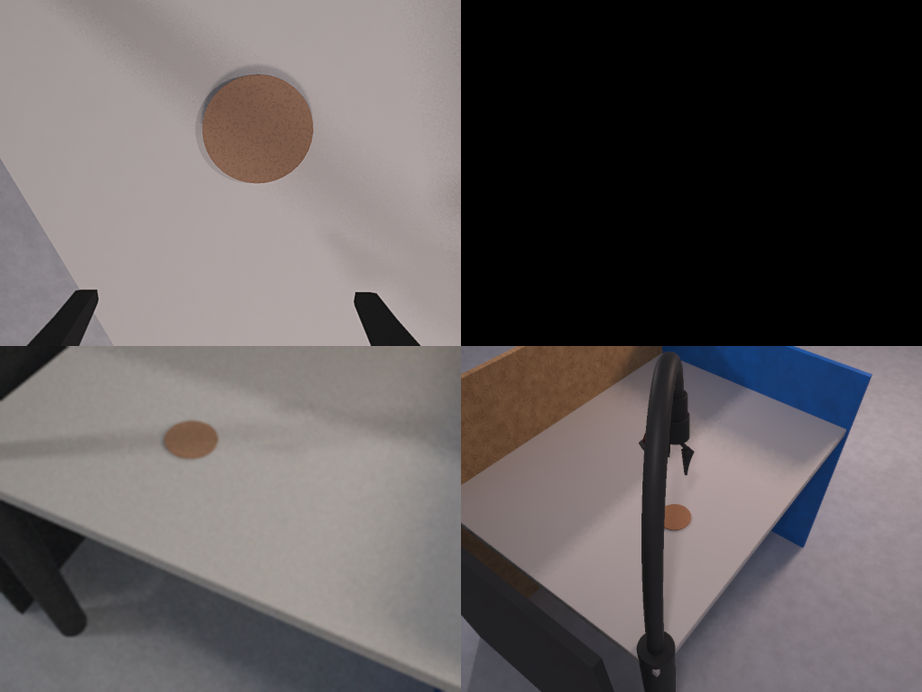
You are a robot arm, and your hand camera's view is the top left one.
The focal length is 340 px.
Of the spot at [124, 247] and the spot at [118, 116], which lies nearer to the camera?
Closer: the spot at [118, 116]
What's the distance to the spot at [234, 235] from the camera position?
I'd estimate 347 mm.
Which one is farther, camera-wise: the spot at [443, 29] or the spot at [63, 169]?
The spot at [63, 169] sits farther back.
Which is the more distant of the spot at [202, 50] and the spot at [2, 232]?
The spot at [2, 232] is further away.
distance from the spot at [234, 235] to the coaster at [257, 129]?
I'd say 115 mm.
How far back from the lens is the coaster at [257, 129]?
I'd estimate 304 mm.
Taking depth into account, what's the distance between the spot at [63, 169] and the spot at [443, 29]?
Looks like 357 mm.
